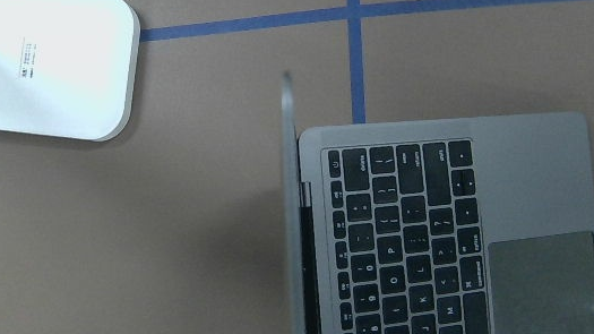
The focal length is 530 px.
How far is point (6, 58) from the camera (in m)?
0.443
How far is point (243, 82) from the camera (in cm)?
41.9
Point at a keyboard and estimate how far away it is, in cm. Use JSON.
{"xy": [404, 233], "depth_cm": 38.2}
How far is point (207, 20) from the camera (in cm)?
42.6
